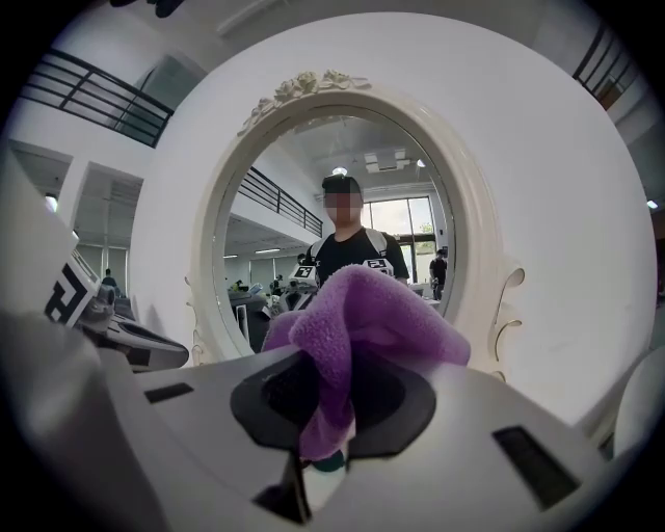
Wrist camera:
the point at x=223, y=251 vs the point at x=443, y=162 nearer: the point at x=443, y=162
3D distance between the point at x=274, y=354 and the point at x=443, y=162: 25.8 centimeters
line length the point at x=223, y=251 to the point at x=251, y=196: 336.1 centimeters
the point at x=388, y=243 depth estimate: 64.4 centimeters
the point at x=461, y=142 → the point at x=388, y=243 length: 51.3 centimeters
camera range gap the point at x=251, y=196 over the point at x=406, y=135: 278.8 centimeters
depth of the point at x=461, y=142: 14.0 centimeters
